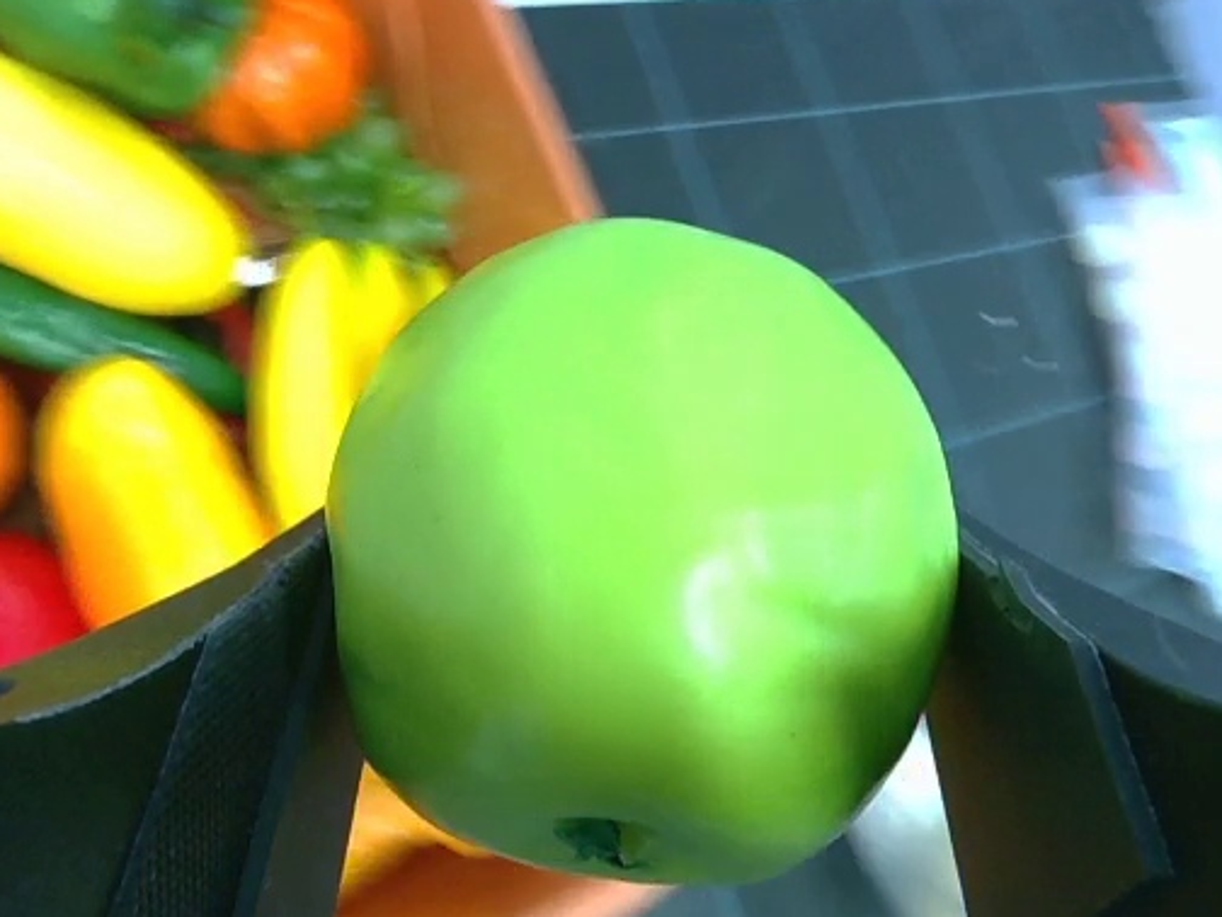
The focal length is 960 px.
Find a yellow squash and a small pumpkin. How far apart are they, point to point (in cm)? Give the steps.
Yellow squash: at (15, 161), depth ≈ 28.0 cm
Small pumpkin: at (294, 83), depth ≈ 34.4 cm
Difference in the image plane ≈ 7.3 cm
Depth difference = 34.4 − 28.0 = 6.4 cm
Straight-line distance = √(difference in the image plane² + depth difference²) = √(7.3² + 6.4²) = 9.7 cm
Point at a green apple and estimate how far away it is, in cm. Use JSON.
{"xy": [646, 549], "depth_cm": 9.1}
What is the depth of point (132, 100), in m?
0.299
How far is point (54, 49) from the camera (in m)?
0.275
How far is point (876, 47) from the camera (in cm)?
61.6
